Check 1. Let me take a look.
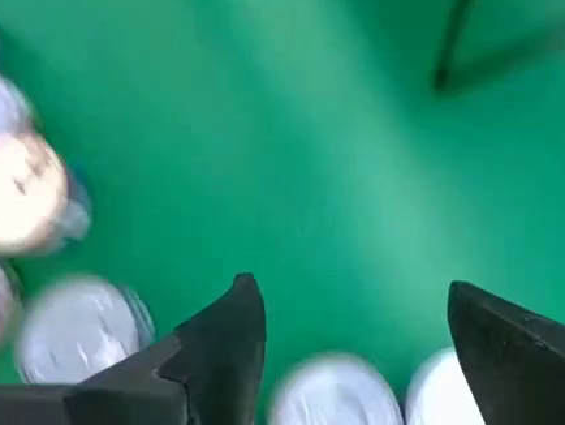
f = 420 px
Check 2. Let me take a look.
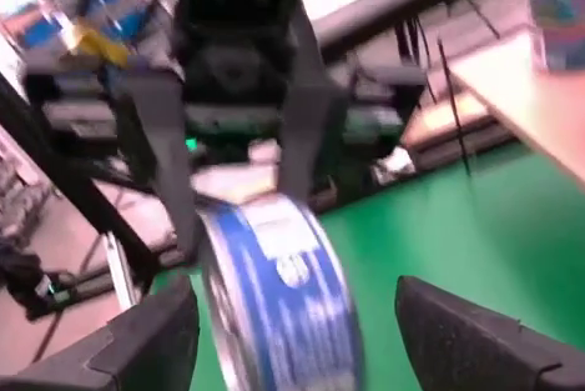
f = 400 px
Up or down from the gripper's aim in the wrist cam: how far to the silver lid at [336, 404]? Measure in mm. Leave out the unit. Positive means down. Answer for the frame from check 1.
+142
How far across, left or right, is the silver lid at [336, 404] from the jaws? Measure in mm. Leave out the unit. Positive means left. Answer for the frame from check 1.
+2
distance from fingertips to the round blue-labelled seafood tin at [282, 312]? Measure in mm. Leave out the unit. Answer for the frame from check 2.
9
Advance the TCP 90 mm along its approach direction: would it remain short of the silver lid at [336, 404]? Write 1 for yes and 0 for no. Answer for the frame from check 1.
1
